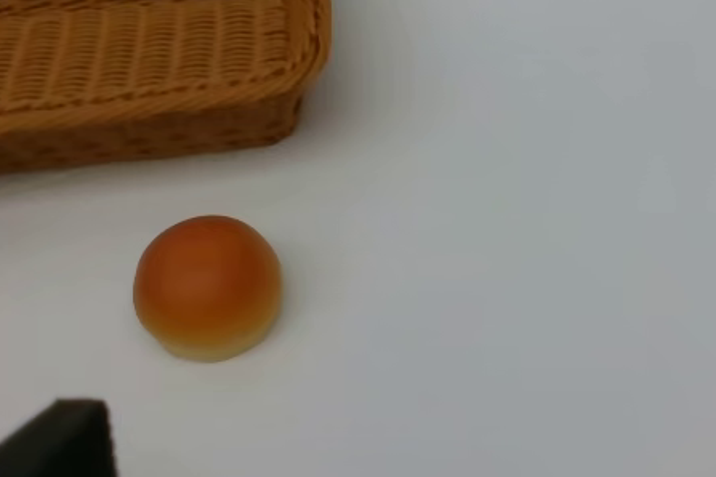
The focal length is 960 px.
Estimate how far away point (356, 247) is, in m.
0.487
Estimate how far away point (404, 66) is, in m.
0.580
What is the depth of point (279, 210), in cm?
50.9
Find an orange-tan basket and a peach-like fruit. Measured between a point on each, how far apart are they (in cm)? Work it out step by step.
Orange-tan basket: at (100, 44), depth ≈ 60.4 cm
Peach-like fruit: at (207, 288), depth ≈ 42.2 cm
Offset across the image ≈ 17.1 cm
Depth offset = 60.4 - 42.2 = 18.2 cm
Straight-line distance = √(offset across the image² + depth offset²) = √(17.1² + 18.2²) = 25.0 cm
